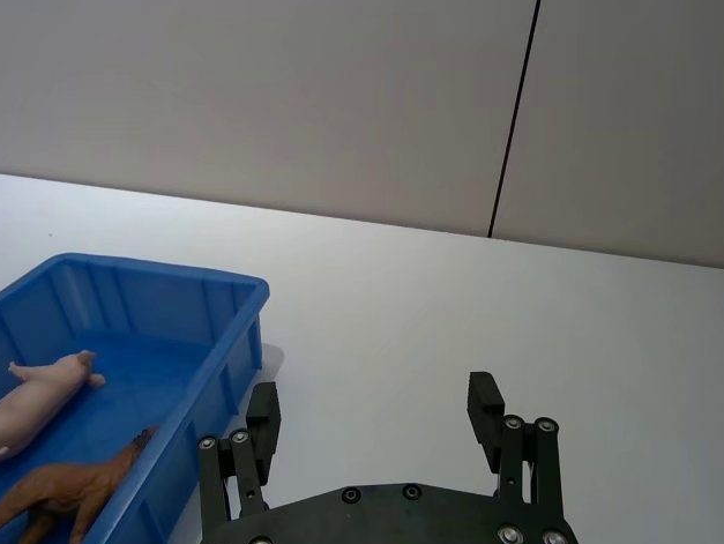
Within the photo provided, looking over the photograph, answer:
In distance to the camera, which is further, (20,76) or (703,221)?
(20,76)

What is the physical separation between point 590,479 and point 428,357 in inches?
5.66

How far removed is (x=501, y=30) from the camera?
1.494 feet

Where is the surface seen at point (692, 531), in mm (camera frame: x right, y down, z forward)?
(195, 154, 267)

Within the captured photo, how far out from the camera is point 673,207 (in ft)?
1.661

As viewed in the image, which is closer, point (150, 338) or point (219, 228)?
point (150, 338)

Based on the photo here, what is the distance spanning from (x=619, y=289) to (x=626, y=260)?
0.073 meters

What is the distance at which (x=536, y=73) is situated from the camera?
46.8 cm

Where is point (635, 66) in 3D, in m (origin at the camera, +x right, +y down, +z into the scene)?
(0.269, -0.202, 0.445)

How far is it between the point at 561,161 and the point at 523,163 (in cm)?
4.1

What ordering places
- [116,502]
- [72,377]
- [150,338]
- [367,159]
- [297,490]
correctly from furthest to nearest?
[367,159], [150,338], [72,377], [297,490], [116,502]

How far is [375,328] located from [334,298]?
0.193 ft

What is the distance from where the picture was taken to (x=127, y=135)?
60.7 centimetres

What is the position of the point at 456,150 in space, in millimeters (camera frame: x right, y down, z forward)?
(110, -141, 528)

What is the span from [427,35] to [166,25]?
30.2 cm

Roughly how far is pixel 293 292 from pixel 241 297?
4.39 inches

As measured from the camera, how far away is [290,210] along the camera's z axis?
2.034ft

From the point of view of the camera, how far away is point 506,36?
1.499ft

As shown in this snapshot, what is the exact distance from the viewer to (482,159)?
527 millimetres

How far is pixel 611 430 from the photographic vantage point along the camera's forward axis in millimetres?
326

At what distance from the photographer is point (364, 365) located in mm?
372

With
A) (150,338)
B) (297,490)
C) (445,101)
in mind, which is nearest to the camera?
(297,490)

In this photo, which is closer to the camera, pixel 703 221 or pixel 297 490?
pixel 297 490
